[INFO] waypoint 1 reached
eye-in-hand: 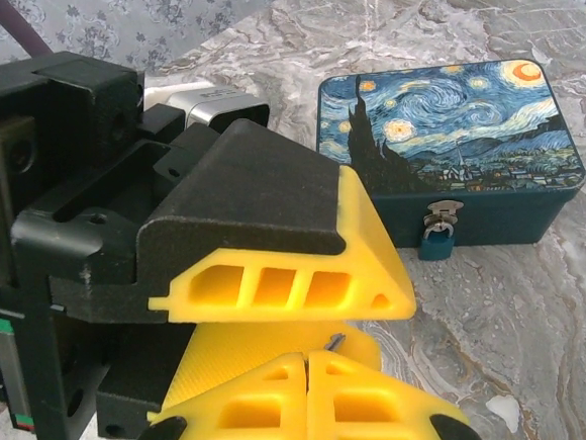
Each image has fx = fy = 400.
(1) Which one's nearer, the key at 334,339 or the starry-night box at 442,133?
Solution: The key is the nearer one.
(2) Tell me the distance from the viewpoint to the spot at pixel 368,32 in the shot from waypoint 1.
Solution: Its depth is about 48.3 centimeters.
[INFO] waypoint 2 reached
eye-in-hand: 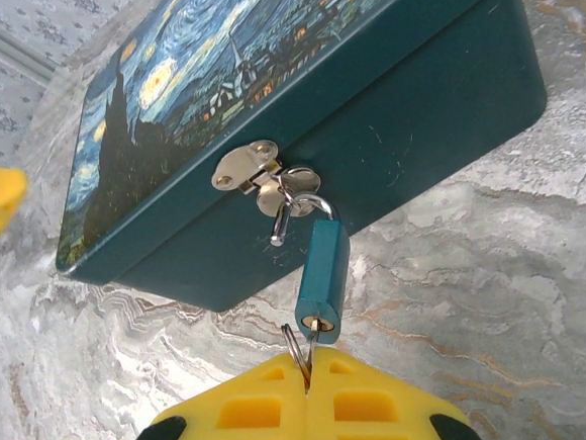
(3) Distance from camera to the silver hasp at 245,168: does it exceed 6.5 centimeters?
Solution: Yes
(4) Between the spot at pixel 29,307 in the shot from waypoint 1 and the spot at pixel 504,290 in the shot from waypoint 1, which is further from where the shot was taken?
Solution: The farther one is the spot at pixel 504,290 in the shot from waypoint 1.
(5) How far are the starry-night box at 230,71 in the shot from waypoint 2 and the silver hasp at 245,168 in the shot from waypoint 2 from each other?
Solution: About 3.1 centimeters, straight-line.
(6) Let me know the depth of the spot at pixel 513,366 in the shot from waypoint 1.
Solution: 25.9 centimeters.
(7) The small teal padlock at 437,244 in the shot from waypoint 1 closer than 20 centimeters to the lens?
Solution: No
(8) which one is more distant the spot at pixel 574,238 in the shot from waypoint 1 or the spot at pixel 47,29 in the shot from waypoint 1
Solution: I'd go with the spot at pixel 47,29 in the shot from waypoint 1.
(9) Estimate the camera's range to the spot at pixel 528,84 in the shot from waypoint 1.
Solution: Its depth is about 29.0 centimeters.
